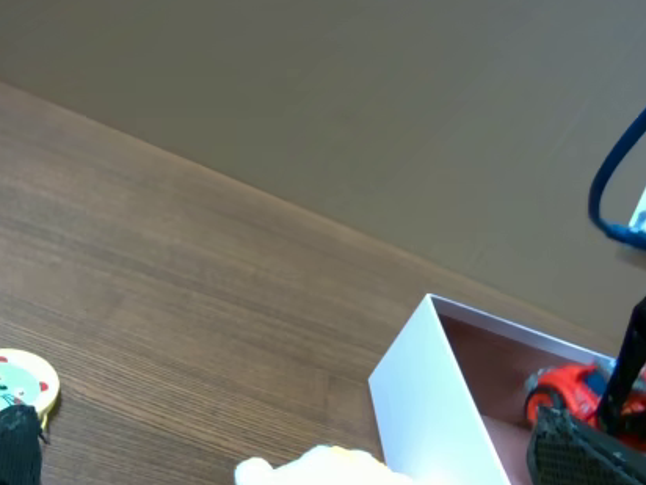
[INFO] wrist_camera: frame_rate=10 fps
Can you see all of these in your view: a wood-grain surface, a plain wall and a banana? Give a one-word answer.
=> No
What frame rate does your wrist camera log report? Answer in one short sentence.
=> The log reports a frame rate of 10 fps.
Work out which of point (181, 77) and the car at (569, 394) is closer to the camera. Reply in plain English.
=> Between point (181, 77) and the car at (569, 394), the one that comes first in depth is the car at (569, 394).
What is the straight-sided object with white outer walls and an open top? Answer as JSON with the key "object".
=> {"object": "box"}
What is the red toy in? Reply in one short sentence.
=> The red toy is in the white box.
